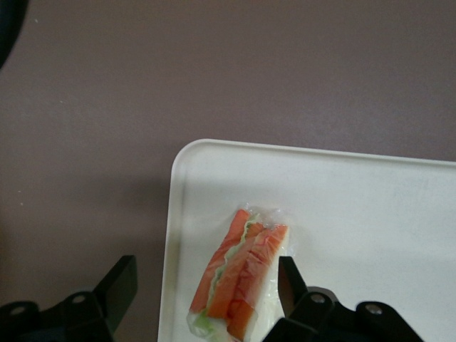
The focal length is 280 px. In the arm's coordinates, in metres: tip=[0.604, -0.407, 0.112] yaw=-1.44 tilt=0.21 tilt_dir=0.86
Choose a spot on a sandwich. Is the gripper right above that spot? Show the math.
Sandwich: at (241, 278)
Going straight down, the gripper lands at: (229, 231)
Error right in the picture ≈ 0.015 m
Error up in the picture ≈ -0.020 m
Picture right, in the arm's axes = (cos(yaw), sin(yaw)) = (cos(-1.44), sin(-1.44)) = (0.130, -0.991)
Picture up, in the arm's axes = (-sin(yaw), cos(yaw)) = (0.991, 0.130)
Move = error right * picture right + error up * picture up = 0.015 * (0.130, -0.991) + (-0.020) * (0.991, 0.130) = (-0.018, -0.017) m
New position = tip + move = (0.604, -0.407) + (-0.018, -0.017) = (0.586, -0.424) m
Length of the move = sqrt((-0.018)^2 + (-0.017)^2) = 0.025 m
Lined up (within 0.02 m)? 0.025 >= 0.02, so no
